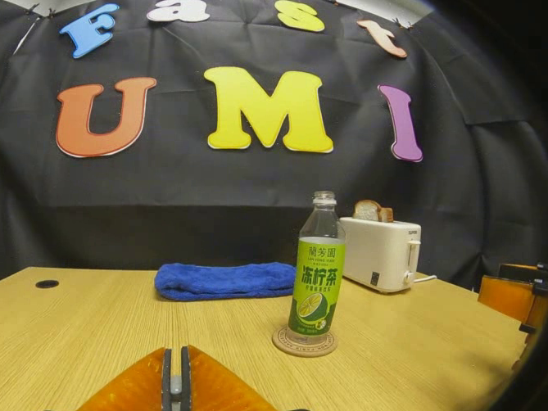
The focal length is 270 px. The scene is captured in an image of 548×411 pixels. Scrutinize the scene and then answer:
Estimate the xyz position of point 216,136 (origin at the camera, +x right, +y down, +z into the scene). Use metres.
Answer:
(-0.136, -0.207, 0.654)

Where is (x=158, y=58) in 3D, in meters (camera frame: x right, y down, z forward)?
(-0.294, -0.545, 0.652)

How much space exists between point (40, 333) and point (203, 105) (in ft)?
2.271

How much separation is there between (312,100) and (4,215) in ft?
3.313

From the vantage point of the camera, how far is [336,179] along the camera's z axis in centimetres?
71.3

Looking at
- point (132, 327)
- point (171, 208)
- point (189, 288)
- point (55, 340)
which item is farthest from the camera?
point (171, 208)

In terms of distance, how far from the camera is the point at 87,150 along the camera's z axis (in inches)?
22.40

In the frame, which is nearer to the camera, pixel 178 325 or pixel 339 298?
pixel 178 325

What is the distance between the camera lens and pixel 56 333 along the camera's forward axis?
0.686 ft

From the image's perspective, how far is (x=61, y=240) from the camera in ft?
1.723

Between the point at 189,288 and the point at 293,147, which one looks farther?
the point at 293,147

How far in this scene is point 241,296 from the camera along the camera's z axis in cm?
45.0

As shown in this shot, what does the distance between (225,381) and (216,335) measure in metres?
0.238

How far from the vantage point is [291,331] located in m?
0.299

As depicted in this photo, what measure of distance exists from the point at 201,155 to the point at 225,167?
0.230ft

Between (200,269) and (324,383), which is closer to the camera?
(324,383)

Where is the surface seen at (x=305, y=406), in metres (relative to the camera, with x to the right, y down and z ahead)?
(0.051, 0.194, 0.171)

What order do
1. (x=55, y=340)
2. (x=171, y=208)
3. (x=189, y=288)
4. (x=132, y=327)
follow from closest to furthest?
(x=55, y=340), (x=132, y=327), (x=189, y=288), (x=171, y=208)

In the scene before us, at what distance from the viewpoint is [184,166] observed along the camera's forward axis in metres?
0.627

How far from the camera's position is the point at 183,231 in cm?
61.1

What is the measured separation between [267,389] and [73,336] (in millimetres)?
253

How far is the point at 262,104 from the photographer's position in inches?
27.01

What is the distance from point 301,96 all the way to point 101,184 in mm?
624
